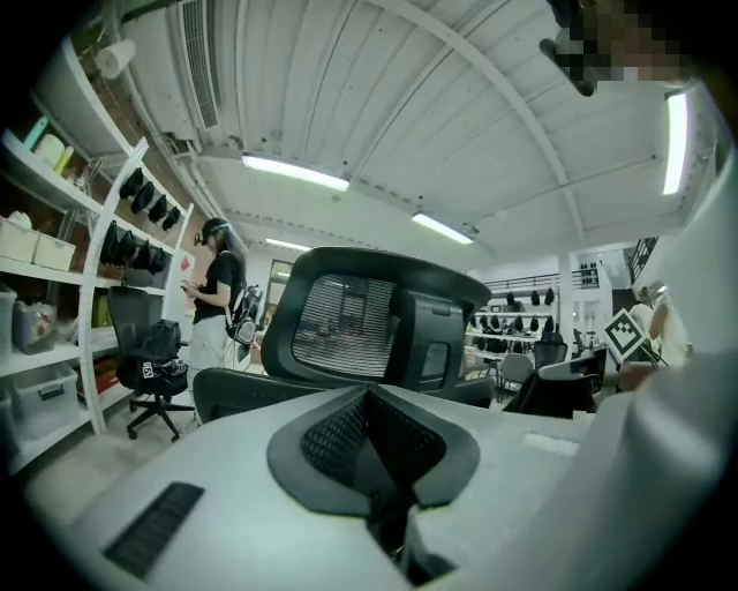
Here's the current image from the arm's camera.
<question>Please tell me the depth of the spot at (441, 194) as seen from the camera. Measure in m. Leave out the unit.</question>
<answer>2.26</answer>
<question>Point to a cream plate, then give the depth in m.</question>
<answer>no cream plate in this image</answer>
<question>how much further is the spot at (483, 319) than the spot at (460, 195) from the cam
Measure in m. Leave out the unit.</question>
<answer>0.98</answer>
